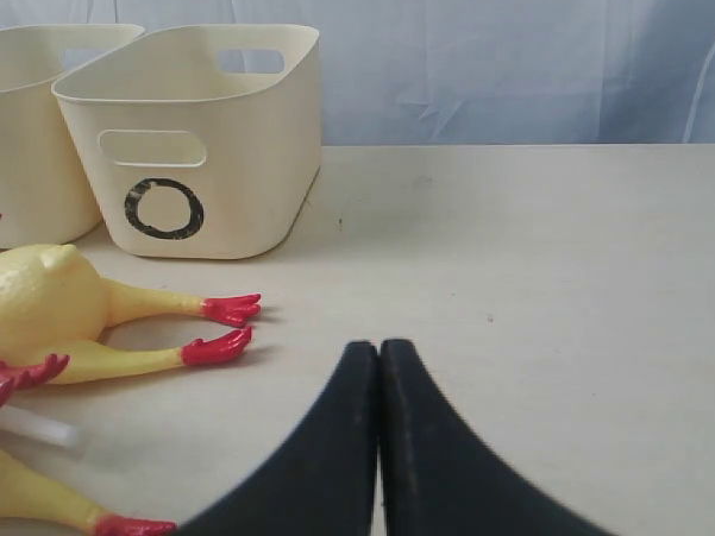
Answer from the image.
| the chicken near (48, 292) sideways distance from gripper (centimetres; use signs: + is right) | -20 |
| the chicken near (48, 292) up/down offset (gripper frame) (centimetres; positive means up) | -9 |
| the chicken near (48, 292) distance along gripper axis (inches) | 9 |
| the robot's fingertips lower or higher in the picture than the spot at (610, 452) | higher |
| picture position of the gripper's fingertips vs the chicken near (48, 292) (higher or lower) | lower |
